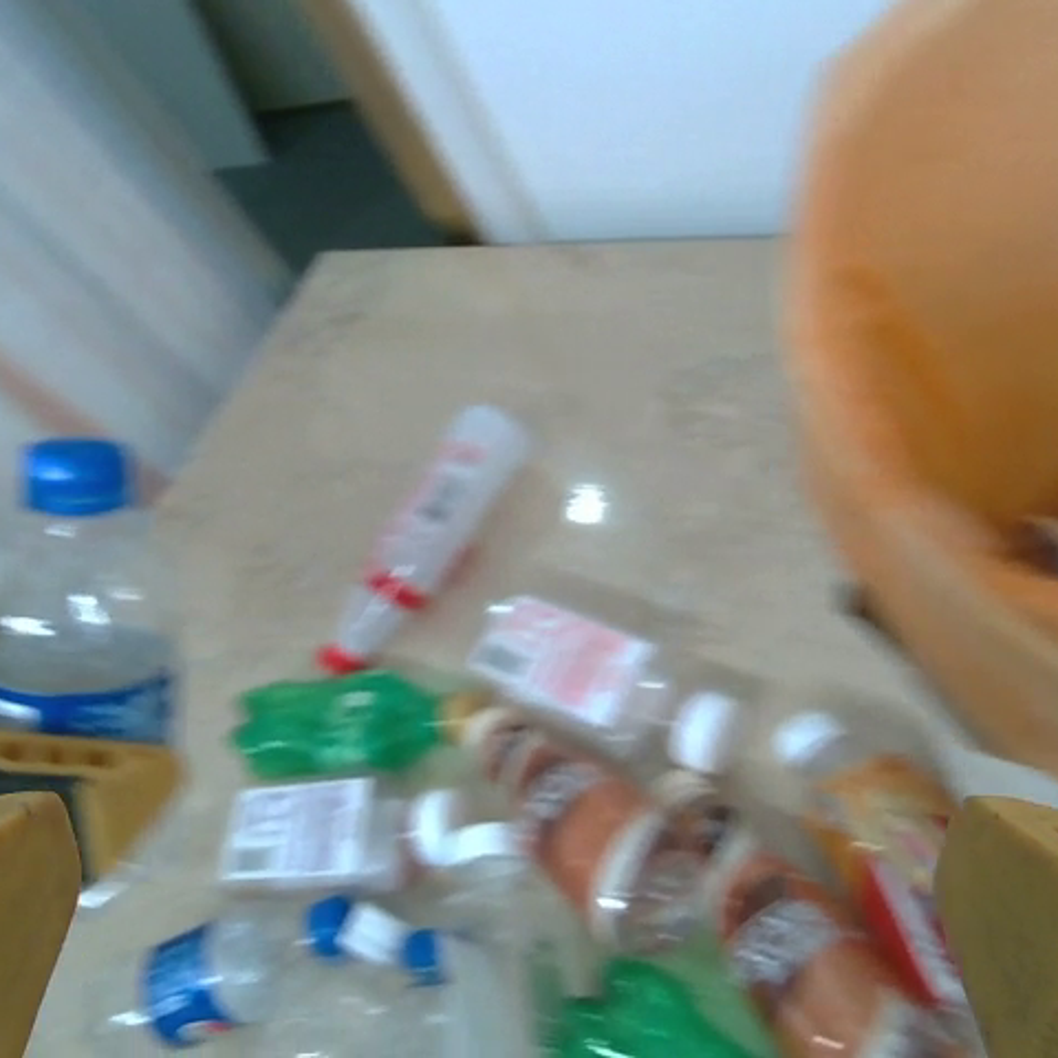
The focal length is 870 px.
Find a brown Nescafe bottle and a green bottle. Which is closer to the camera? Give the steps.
Brown Nescafe bottle: at (609, 849), depth ≈ 36.9 cm
Green bottle: at (364, 721), depth ≈ 51.4 cm
Compare the depths: 36.9 < 51.4
Answer: brown Nescafe bottle
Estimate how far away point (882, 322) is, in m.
0.263
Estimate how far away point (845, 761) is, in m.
0.380
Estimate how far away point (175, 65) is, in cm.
288.4
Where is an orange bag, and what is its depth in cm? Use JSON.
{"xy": [1001, 274], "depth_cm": 29.9}
